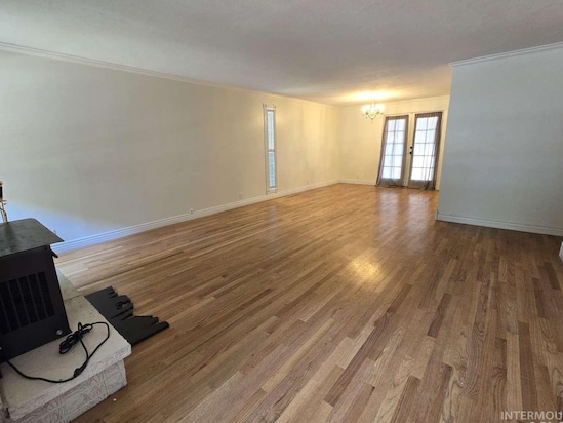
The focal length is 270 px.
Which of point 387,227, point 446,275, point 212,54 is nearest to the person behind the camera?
point 446,275

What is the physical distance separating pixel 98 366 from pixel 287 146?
6.16 meters

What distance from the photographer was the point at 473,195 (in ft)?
14.2

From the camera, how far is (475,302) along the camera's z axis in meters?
2.25

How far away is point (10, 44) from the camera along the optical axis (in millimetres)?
2809

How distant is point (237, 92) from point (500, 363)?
213 inches

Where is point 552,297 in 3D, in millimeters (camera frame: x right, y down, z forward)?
(2262, 720, 2325)

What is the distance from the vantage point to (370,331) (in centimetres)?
191

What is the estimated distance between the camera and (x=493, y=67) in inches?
152

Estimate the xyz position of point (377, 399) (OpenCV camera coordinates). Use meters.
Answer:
(0.50, 0.98, 1.40)

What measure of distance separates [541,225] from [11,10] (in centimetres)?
638

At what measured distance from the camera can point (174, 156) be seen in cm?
445

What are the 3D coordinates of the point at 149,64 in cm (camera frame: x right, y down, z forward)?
(-182, -201, 362)

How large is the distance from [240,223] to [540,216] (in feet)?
14.4

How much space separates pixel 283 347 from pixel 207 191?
385 centimetres

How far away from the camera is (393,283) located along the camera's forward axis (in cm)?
255

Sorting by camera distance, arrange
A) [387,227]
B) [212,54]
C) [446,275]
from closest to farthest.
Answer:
[446,275], [212,54], [387,227]

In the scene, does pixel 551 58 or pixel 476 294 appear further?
pixel 551 58

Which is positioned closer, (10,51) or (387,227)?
(10,51)

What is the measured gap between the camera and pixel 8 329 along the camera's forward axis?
1.28 meters

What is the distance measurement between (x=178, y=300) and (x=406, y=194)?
626 centimetres

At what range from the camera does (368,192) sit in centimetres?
724
